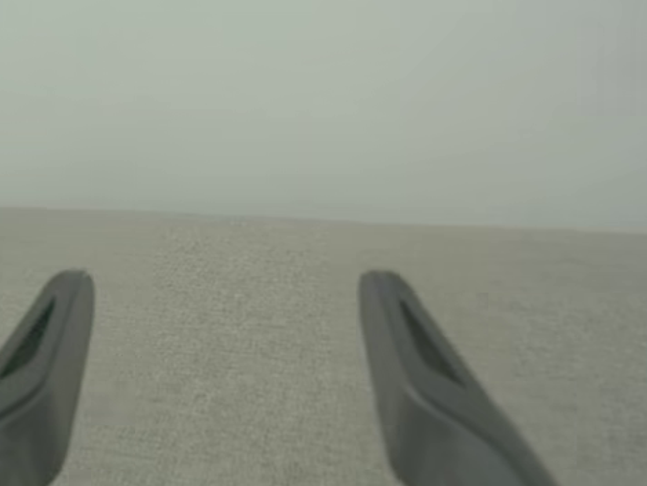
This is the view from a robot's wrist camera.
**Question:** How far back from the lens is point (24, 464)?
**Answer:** It's about 7.5 cm away.

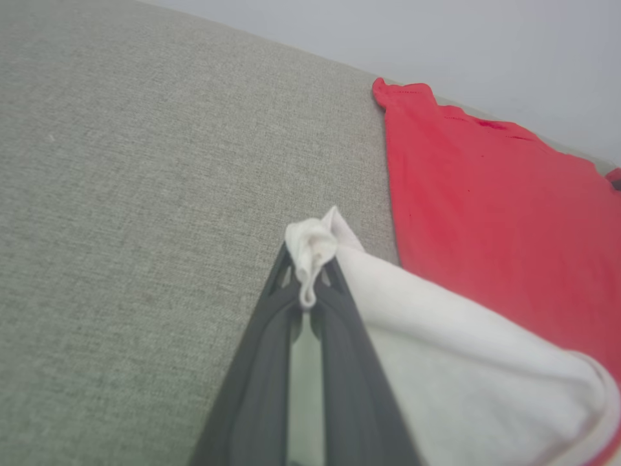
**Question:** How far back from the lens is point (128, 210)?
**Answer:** It's about 14.8 cm away.

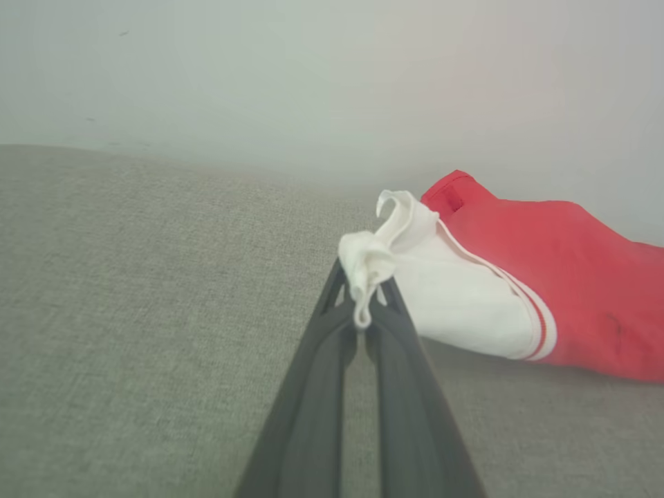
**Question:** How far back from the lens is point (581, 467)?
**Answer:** It's about 15.2 cm away.

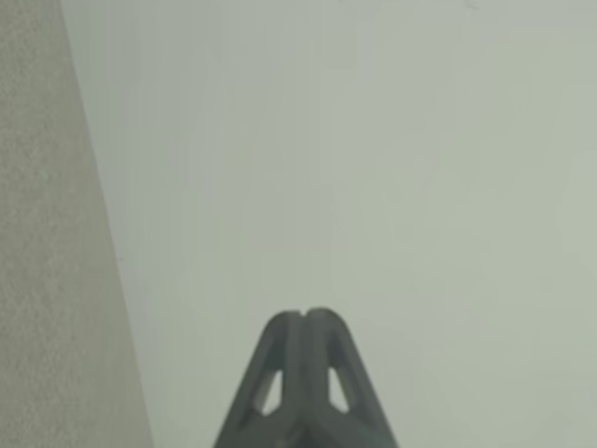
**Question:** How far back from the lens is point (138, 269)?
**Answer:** It's about 68.5 cm away.

